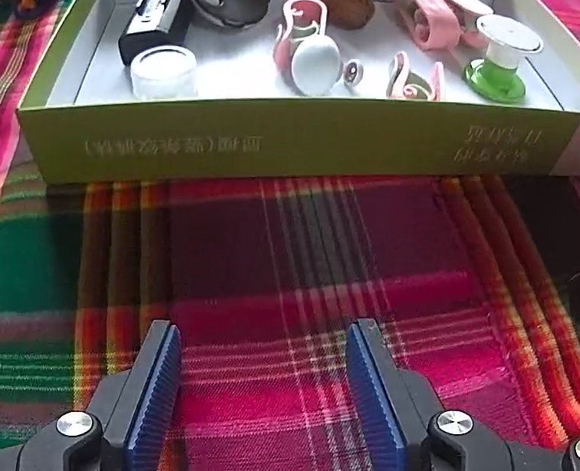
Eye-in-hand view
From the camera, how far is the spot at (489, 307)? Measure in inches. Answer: 5.6 inches.
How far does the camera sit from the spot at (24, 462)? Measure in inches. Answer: 2.5 inches.
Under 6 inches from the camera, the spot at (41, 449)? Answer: Yes.
